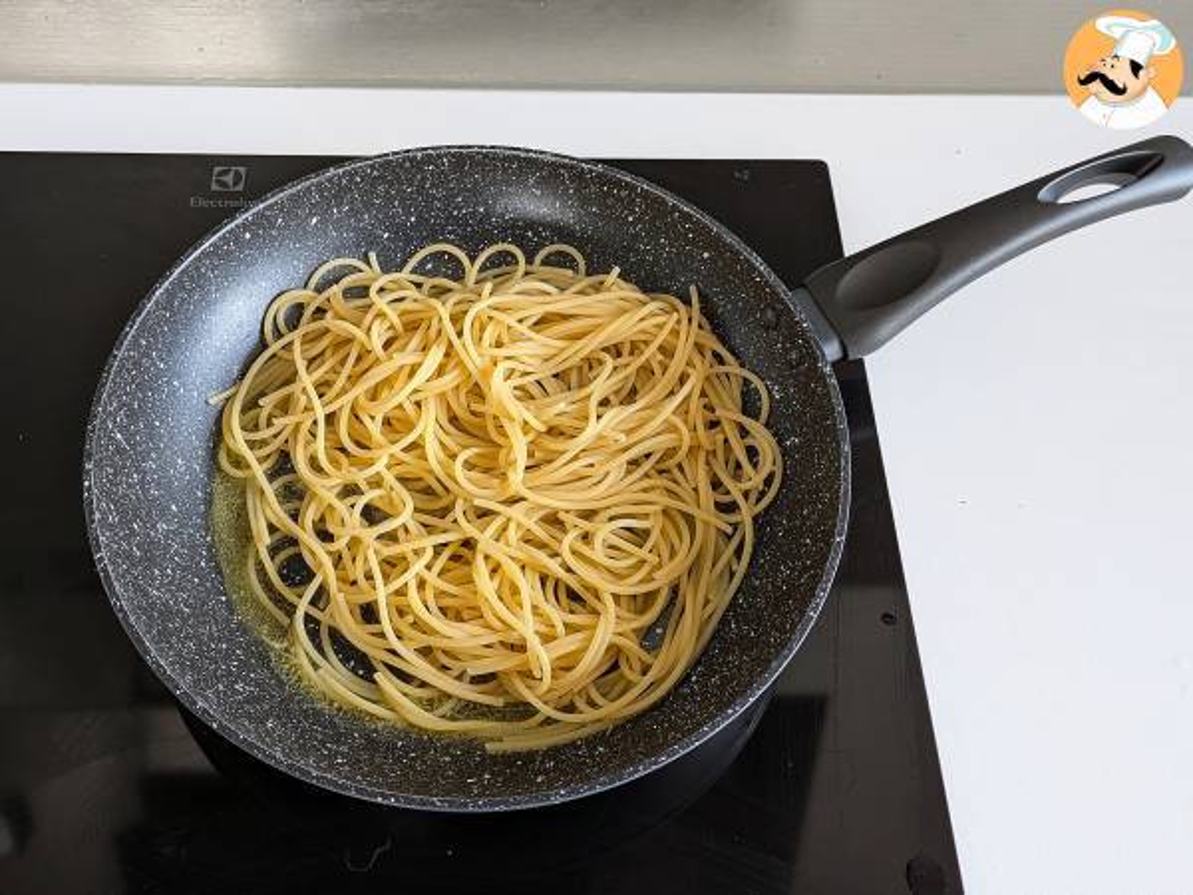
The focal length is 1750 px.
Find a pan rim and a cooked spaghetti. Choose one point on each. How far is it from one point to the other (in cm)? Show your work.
Pan rim: at (464, 802), depth ≈ 56.4 cm
Cooked spaghetti: at (494, 490), depth ≈ 67.4 cm
Gap across the image ≈ 9.8 cm
Depth gap = 67.4 - 56.4 = 11.0 cm
Straight-line distance = sqrt(gap across the image^2 + depth gap^2) = sqrt(9.8^2 + 11.0^2) = 14.7 cm
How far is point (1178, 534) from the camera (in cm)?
69.4
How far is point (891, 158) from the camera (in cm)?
79.8
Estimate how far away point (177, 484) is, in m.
0.67
